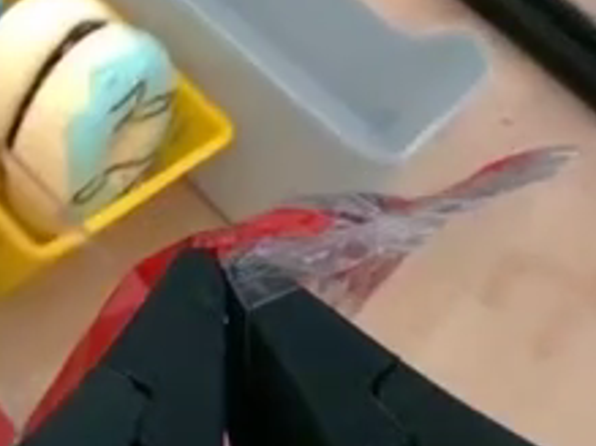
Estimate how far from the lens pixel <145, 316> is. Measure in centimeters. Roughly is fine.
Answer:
I'd say 9 cm.
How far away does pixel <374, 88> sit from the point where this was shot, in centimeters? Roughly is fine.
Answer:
Its depth is about 47 cm.
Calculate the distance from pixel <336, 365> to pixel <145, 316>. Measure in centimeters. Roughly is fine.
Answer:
Around 2 cm, point to point.
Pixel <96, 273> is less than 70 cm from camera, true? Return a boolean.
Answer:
True
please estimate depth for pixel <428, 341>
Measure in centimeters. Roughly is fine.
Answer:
Roughly 42 cm.
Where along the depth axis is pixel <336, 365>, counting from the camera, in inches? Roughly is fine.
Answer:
Looks like 3 in.
